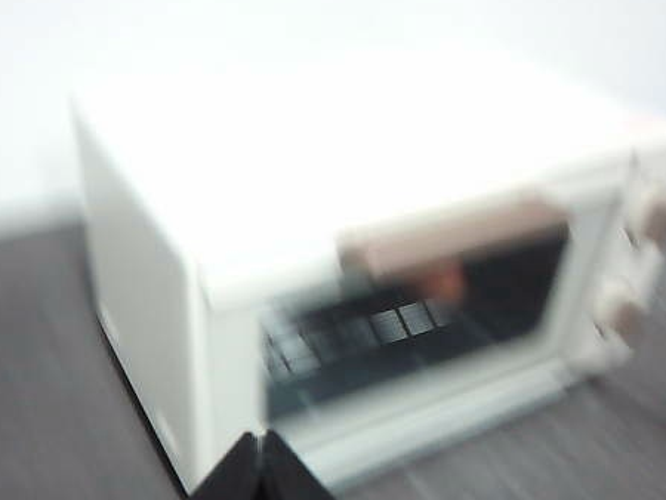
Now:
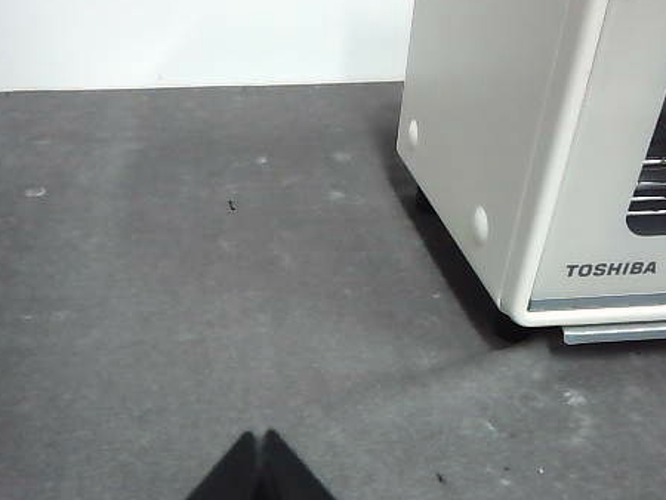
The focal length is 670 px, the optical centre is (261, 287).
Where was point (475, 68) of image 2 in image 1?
[139, 307]
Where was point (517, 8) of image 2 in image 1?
[154, 290]
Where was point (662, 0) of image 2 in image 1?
[241, 314]
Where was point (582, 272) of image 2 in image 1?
hidden
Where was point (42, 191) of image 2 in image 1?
out of view
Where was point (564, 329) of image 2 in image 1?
hidden
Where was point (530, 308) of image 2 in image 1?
hidden
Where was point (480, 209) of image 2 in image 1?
[162, 414]
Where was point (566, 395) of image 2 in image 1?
out of view
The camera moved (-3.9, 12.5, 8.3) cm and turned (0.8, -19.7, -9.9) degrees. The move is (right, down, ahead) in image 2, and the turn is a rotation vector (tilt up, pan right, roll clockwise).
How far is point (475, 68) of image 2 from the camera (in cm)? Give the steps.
In image 1: (139, 307)
Lens distortion: small
Without the rotation = (139, 307) rotated by (-0.8, 19.7, 9.9) degrees = (368, 315)
Shift in y = 315 - 68 = 247 px
Pixels from centre = 315 - 287 = 28 px
Depth = (focal length × move down - pixels from centre × move ahead) / shift = (670 × 12.5 - 28 × 8.3) / 247 = (8375 - 232.4) / 247 = 8142.6 / 247 = 33.0 cm
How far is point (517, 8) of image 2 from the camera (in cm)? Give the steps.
In image 1: (154, 290)
Lens distortion: small
Without the rotation = (154, 290) rotated by (-0.8, 19.7, 9.9) degrees = (386, 301)
Shift in y = 301 - 8 = 293 px
Pixels from centre = 301 - 287 = 14 px
Depth = (focal length × move down - pixels from centre × move ahead) / shift = (670 × 12.5 - 14 × 8.3) / 293 = (8375 - 116.2) / 293 = 8258.8 / 293 = 28.2 cm
